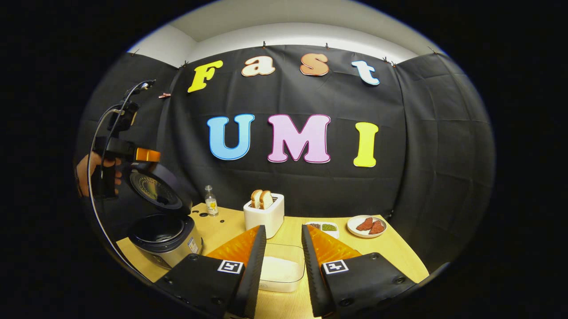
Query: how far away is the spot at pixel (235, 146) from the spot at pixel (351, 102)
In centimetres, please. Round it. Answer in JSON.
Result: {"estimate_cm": 78}
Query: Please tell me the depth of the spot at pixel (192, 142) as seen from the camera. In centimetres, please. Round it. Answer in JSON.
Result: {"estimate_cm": 77}
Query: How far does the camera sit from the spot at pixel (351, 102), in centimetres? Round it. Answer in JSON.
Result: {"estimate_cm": 74}
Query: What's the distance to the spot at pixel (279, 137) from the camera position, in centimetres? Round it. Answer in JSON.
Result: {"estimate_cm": 79}
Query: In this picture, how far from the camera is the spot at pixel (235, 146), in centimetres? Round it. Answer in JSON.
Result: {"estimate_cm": 80}
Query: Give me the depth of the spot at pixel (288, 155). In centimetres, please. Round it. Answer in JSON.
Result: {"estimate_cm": 79}
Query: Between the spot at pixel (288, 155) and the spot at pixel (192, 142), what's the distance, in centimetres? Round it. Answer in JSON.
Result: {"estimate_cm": 63}
